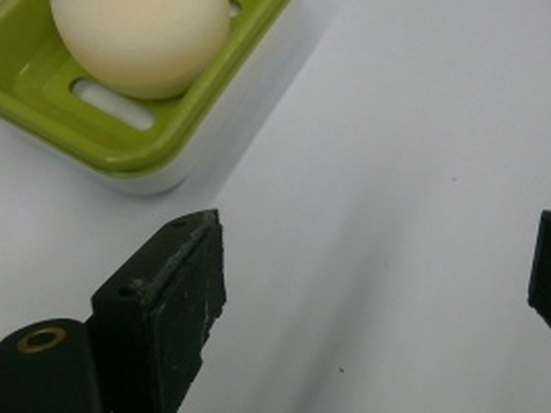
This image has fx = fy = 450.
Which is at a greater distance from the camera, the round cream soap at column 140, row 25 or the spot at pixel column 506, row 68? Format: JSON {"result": "spot at pixel column 506, row 68"}
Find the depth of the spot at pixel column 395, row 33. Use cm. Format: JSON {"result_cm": 22.2}
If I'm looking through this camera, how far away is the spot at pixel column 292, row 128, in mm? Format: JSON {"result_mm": 207}
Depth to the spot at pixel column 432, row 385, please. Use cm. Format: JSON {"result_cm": 17.0}
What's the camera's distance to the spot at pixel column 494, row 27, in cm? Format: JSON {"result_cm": 22.1}
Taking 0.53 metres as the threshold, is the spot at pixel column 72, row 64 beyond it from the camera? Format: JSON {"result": false}
